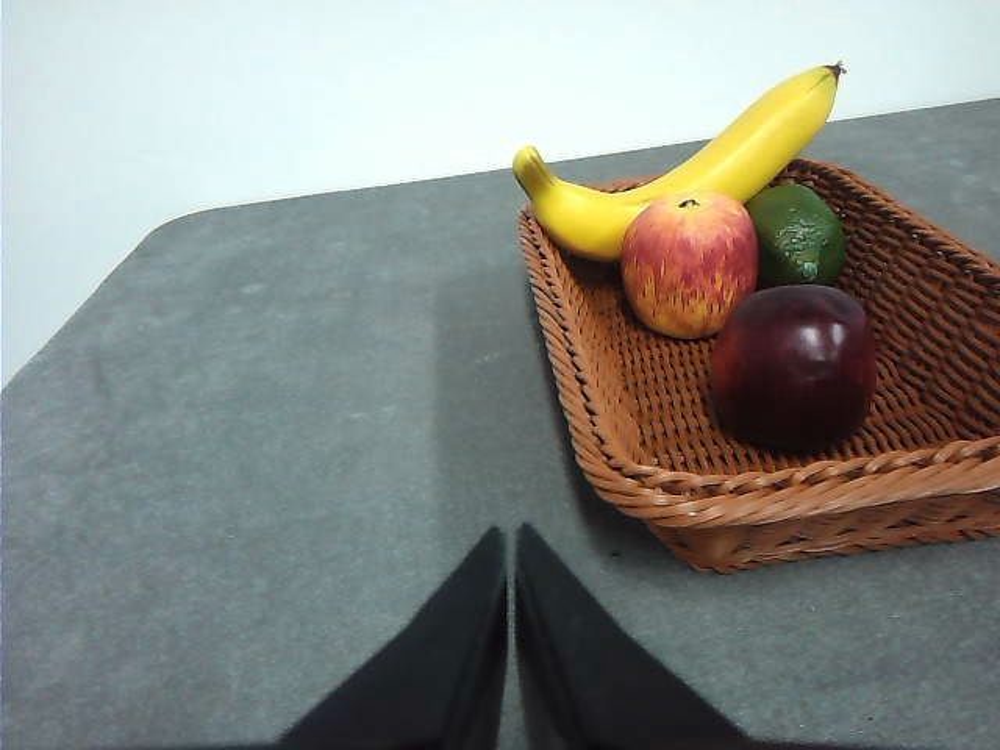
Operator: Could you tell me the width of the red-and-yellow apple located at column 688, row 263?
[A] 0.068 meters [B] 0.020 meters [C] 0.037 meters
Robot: [A]
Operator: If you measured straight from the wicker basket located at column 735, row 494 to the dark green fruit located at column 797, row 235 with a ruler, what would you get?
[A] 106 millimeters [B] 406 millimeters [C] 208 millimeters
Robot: [C]
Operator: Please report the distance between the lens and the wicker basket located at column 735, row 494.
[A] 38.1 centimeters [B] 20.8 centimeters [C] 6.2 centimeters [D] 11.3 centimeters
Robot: [B]
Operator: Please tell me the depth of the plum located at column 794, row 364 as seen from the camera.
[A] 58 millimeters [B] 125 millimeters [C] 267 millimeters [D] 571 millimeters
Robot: [C]
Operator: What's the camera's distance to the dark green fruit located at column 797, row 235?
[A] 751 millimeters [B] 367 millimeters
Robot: [B]
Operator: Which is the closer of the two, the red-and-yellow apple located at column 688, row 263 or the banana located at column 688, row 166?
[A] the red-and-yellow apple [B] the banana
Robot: [A]
